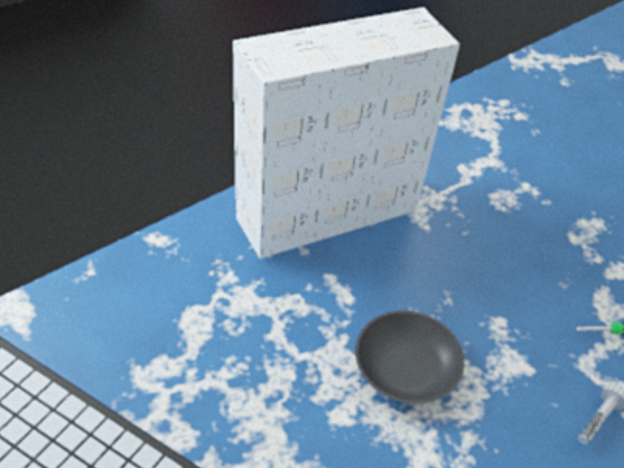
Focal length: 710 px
(1) What distance is the box at pixel <336, 125> from the camera at in millimetres? No need to be exact. Don't use digits.
Solution: six hundred twenty-three millimetres
(2) Give the depth of the bolt at pixel <610, 403> relative to the camera. (in millimetres) No need to be exact. Don't use digits.
Solution: five hundred ninety-seven millimetres
(3) please estimate depth for the screwdriver at pixel <623, 328>
(in millimetres) No need to be exact. Don't use digits.
Solution: six hundred sixty-three millimetres
(4) What is the depth value of the bowl at pixel <410, 356> in millimetres? No need to be exact. Don't use digits.
Solution: six hundred thirty-two millimetres
(5) Tell me the distance from the viewpoint to the spot at <27, 277>. (in millimetres) No need to be exact. Don't use digits.
Solution: one thousand six hundred fifty-three millimetres
(6) What's the distance to the spot at <444, 359> from the camera position in millimetres? No need to be exact. Don't use digits.
Solution: six hundred twenty-eight millimetres
(7) depth check: the spot at <327, 41> beyond the spot at <371, 14>? (yes/no)
Solution: no
(8) How far is the screwdriver at pixel <623, 328> from the spot at <336, 465> in millimetres? No need to be exact. Don't use digits.
Solution: three hundred fifteen millimetres
